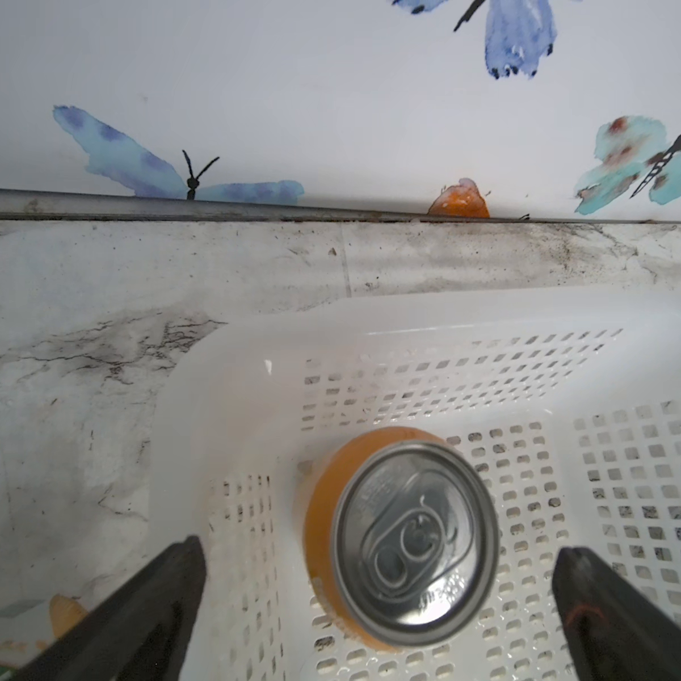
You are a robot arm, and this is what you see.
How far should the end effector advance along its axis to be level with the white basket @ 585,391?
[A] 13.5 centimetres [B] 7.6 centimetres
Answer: [A]
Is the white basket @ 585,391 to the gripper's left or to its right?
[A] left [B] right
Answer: [B]
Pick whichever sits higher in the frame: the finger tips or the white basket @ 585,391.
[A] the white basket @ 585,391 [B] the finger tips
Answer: [A]
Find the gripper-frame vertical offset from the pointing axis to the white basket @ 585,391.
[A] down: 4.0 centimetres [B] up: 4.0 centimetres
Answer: [A]
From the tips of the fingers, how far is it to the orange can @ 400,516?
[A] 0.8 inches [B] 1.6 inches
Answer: [A]
